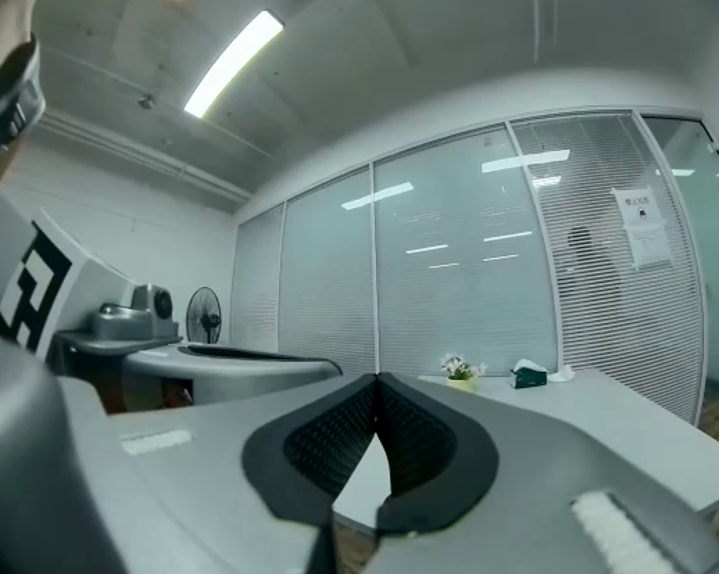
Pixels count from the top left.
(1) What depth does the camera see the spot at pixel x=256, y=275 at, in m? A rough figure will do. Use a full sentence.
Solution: The estimated depth of the spot at pixel x=256, y=275 from the camera is 2.2 metres.
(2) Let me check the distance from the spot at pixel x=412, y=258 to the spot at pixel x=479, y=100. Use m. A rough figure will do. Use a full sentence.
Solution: The vector from the spot at pixel x=412, y=258 to the spot at pixel x=479, y=100 has a length of 1.3 metres.
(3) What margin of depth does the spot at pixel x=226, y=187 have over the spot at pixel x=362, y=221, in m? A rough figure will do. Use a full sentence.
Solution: The front-to-back separation from the spot at pixel x=362, y=221 back to the spot at pixel x=226, y=187 is 0.8 metres.
